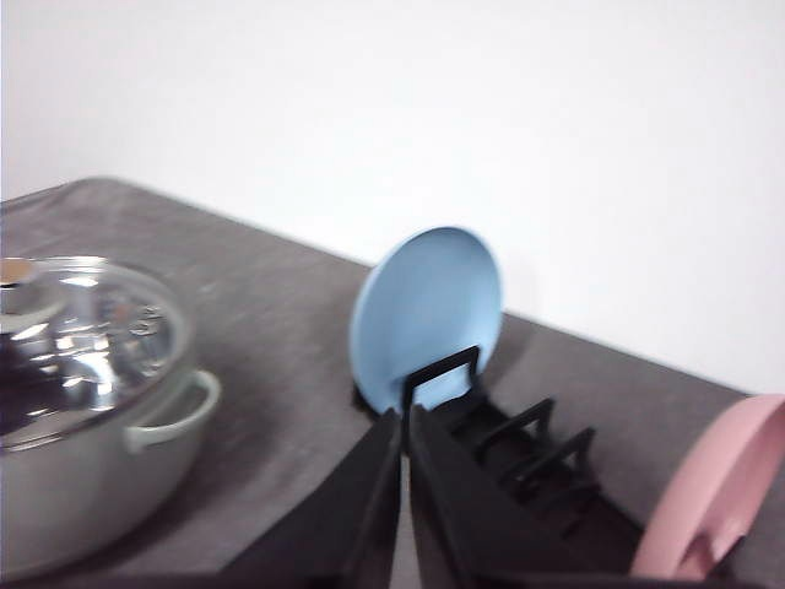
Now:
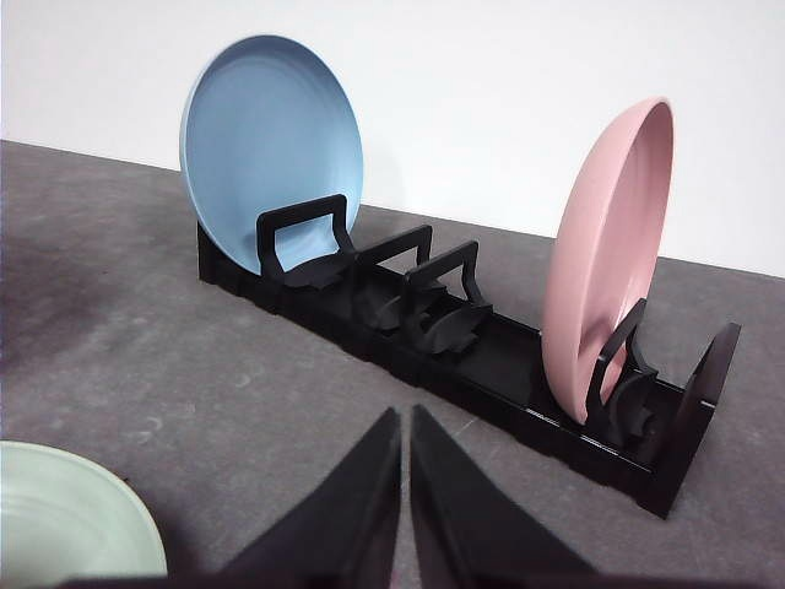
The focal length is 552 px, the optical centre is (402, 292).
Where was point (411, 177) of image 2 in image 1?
[548, 295]
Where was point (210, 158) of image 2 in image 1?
[371, 328]
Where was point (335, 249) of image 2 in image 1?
[465, 389]
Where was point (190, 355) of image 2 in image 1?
hidden
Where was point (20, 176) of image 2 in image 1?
[222, 262]
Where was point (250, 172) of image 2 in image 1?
[402, 328]
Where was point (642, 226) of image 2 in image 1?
[756, 462]
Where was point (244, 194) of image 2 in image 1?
[394, 347]
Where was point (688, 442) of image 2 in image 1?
out of view
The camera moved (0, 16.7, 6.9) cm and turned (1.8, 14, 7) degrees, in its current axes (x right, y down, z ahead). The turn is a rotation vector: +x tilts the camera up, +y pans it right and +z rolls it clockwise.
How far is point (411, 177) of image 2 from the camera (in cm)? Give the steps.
Match in image 1: (548, 295)
Lens distortion: small
Without the rotation = (548, 295) rotated by (-1.8, -14, -7) degrees = (411, 303)
Parallax in y = 303 - 177 = 126 px
Pixels from centre = 303 - 292 = 11 px
Depth = (focal length * move down - pixels from centre * move ahead) / parallax = (552 * 16.7 - 11 * 6.9) / 126 = (9218.4 - 75.9) / 126 = 9142.5 / 126 = 72.6 cm
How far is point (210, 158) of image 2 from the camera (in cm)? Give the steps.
Match in image 1: (371, 328)
Lens distortion: small
Without the rotation = (371, 328) rotated by (-1.8, -14, -7) degrees = (237, 360)
Parallax in y = 360 - 158 = 202 px
Pixels from centre = 360 - 292 = 68 px
Depth = (focal length * move down - pixels from centre * move ahead) / parallax = (552 * 16.7 - 68 * 6.9) / 202 = (9218.4 - 469.2) / 202 = 8749.2 / 202 = 43.3 cm
